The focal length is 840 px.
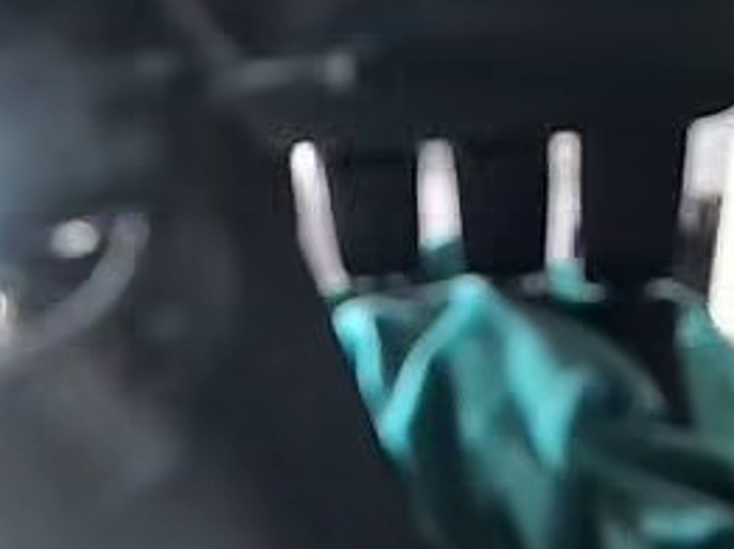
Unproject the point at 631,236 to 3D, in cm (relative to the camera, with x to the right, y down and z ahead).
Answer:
(3.8, -0.5, 11.8)

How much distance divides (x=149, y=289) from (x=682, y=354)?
83mm

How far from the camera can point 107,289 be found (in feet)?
0.202

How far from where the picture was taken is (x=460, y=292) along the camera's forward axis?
0.423 feet

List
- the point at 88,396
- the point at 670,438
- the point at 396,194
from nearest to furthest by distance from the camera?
the point at 88,396 → the point at 670,438 → the point at 396,194

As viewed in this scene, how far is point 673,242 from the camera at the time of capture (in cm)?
11.8

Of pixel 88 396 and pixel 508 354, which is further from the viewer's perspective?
pixel 508 354

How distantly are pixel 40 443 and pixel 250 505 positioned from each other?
16 mm

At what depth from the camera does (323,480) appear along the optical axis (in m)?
0.072

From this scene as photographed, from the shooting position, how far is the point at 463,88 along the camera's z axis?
0.231ft

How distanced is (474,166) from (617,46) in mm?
59

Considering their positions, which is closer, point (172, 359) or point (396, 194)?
point (172, 359)

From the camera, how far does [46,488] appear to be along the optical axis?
6.4 cm

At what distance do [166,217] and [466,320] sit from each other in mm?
61

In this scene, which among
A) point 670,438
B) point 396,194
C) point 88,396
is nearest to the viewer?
point 88,396

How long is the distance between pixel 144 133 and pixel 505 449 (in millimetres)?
61

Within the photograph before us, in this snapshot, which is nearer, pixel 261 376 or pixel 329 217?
pixel 261 376

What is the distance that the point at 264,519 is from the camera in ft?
0.227

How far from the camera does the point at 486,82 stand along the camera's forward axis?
2.75 inches

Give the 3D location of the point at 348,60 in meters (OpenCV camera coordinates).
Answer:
(-0.001, -0.016, 0.066)

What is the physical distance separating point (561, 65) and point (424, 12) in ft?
0.043

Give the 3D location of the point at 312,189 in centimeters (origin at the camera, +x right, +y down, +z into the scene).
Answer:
(-0.8, -1.3, 13.4)

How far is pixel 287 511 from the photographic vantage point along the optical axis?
0.070m
